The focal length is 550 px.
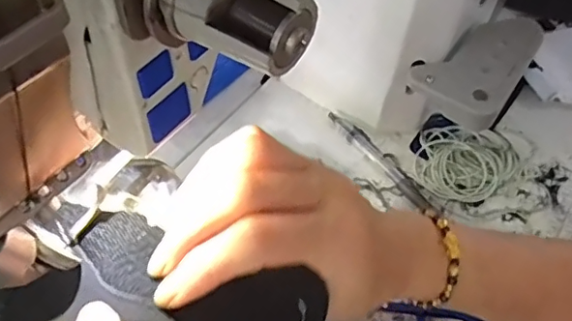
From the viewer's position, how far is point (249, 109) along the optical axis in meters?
0.484

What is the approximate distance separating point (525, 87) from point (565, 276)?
0.231 metres

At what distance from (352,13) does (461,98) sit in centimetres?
9.8

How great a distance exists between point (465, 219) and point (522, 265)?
0.121 m

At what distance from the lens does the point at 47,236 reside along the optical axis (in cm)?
22.5

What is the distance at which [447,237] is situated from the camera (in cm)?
29.0

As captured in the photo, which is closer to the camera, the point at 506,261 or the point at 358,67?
the point at 506,261

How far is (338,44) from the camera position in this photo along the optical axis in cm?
41.7

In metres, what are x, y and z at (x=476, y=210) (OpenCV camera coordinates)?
(0.154, 0.040, 0.436)

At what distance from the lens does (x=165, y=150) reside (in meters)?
0.471

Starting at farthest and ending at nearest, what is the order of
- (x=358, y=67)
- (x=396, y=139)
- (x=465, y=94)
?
(x=396, y=139), (x=358, y=67), (x=465, y=94)

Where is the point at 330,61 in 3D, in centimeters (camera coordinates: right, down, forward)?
(3.6, -7.9, 43.4)

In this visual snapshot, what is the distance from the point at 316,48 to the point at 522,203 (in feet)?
0.677

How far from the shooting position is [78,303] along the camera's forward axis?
0.700 feet

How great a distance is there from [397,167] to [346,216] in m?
0.244

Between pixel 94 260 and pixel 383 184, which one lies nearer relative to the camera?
pixel 94 260

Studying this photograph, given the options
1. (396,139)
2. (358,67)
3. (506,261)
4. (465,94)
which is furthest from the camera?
(396,139)

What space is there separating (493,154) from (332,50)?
0.534ft

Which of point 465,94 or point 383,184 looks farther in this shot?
point 383,184

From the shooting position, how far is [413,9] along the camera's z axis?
368 mm

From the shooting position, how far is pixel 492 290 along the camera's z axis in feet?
0.997

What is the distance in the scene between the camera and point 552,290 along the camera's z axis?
0.306 metres

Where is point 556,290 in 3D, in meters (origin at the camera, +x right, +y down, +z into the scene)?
(0.153, 0.074, 0.307)
